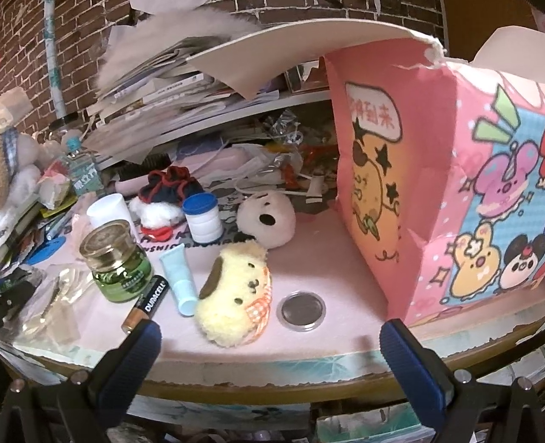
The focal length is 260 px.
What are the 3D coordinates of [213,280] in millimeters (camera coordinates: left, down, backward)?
(34, 33, -144)

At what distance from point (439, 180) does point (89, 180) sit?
424 millimetres

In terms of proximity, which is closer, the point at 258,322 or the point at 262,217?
the point at 258,322

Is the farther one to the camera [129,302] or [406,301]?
[129,302]

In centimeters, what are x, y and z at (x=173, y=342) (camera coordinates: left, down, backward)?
(6.1, 7.3, -13.8)

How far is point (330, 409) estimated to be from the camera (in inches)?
4.67

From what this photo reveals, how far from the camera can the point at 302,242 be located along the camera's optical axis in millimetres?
207

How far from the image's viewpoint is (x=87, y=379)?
56 mm

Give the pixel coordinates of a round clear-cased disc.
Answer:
(301, 309)

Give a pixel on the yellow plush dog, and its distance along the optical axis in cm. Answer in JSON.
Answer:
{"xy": [236, 292], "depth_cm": 13.8}

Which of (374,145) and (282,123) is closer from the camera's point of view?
(374,145)

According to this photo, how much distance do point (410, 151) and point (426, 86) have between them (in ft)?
0.10

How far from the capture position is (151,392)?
0.383 ft

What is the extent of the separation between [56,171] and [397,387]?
0.49 meters

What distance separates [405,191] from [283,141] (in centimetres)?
27.4

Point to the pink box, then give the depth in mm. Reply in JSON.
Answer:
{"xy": [454, 194], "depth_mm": 76}

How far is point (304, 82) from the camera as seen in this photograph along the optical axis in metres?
0.33

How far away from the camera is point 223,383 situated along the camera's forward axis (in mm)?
115

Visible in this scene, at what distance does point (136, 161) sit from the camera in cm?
32.7

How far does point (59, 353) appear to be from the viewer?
0.414 feet
